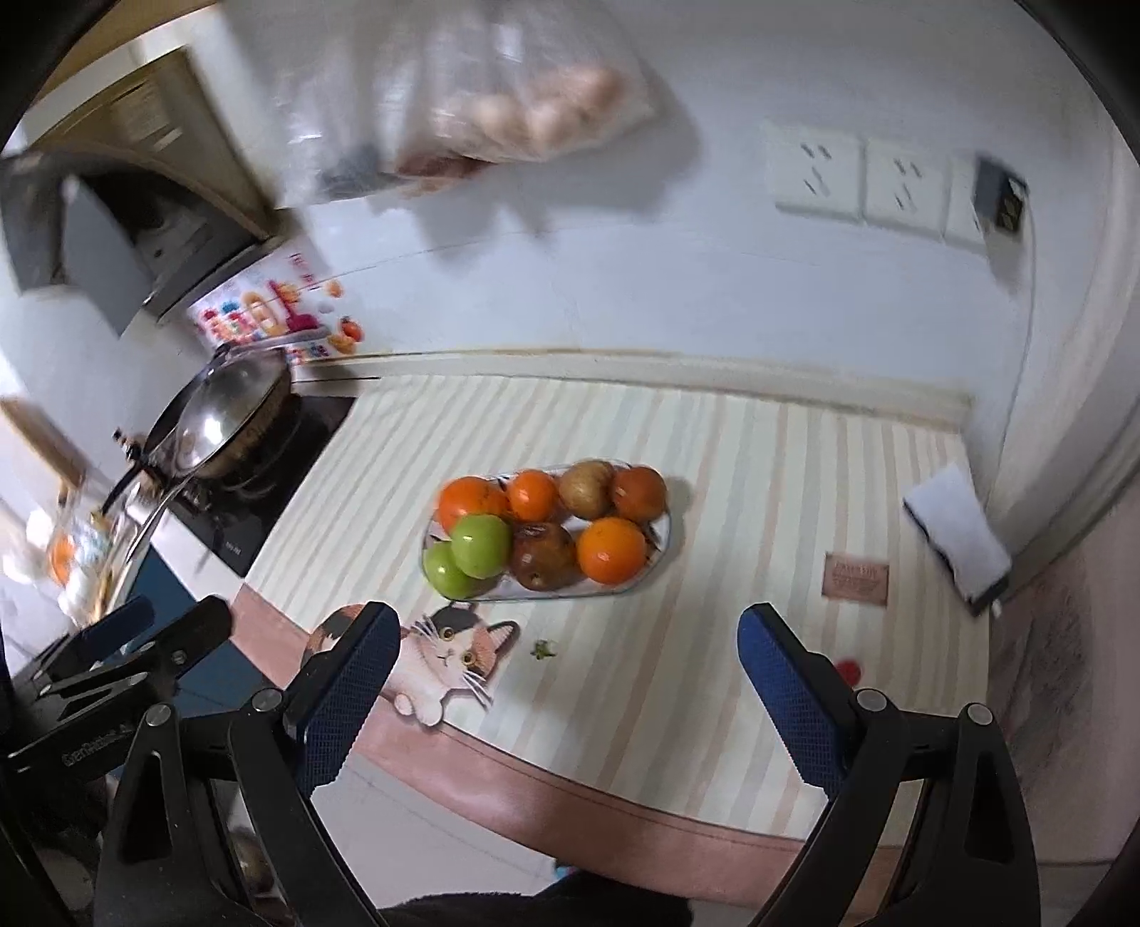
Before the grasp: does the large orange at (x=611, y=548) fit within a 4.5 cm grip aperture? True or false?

False

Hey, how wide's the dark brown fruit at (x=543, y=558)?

Maybe 6.1 cm.

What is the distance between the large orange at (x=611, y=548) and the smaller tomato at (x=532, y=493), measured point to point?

Around 10.5 cm, point to point.

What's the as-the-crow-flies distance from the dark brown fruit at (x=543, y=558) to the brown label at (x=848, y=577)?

About 30.0 cm apart.

